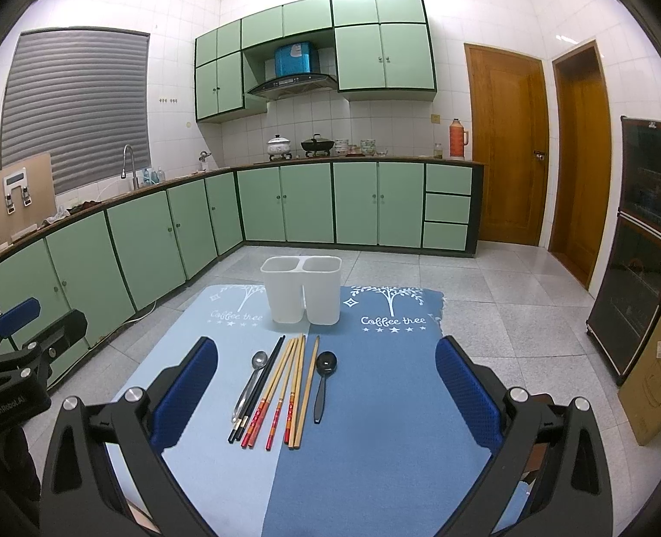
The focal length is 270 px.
Q1. camera to the surface at column 225, row 247 distance pls
Answer in cm. Reply in plain English.
A1. The surface at column 225, row 247 has a depth from the camera of 225 cm.

Q2. Can you tell how far the surface at column 406, row 102 is from the camera? Answer in cm. Reply in plain English.
A2. The range from the camera to the surface at column 406, row 102 is 205 cm.

Q3. How far away does the surface at column 393, row 309 sit from the point where this was shot? Answer in cm. Reply in plain English.
A3. The surface at column 393, row 309 appears at a camera distance of 56 cm.

Q4. Which is farther away in this picture, the surface at column 489, row 157 or the surface at column 544, row 284? Reply in plain English.
A4. Of the surface at column 489, row 157 and the surface at column 544, row 284, the camera is farther from the surface at column 489, row 157.

Q5. How far does the surface at column 310, row 211 lie from the point of view of this shot? Answer in cm. Reply in plain English.
A5. The camera sees the surface at column 310, row 211 at a depth of 223 cm.

